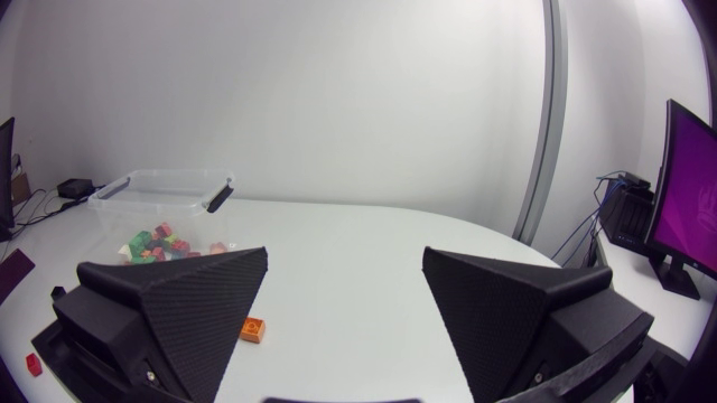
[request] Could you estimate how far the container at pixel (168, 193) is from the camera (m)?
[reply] Around 0.464 m.
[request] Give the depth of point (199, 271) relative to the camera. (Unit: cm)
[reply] Point (199, 271) sits about 5.6 cm away.
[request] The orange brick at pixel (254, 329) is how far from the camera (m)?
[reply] The orange brick at pixel (254, 329) sits about 0.306 m away.
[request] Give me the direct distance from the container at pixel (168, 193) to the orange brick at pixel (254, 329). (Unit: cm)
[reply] Best guess: 36.3 cm.
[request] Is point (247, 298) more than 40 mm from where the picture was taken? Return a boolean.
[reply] true
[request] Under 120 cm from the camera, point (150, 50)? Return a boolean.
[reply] true
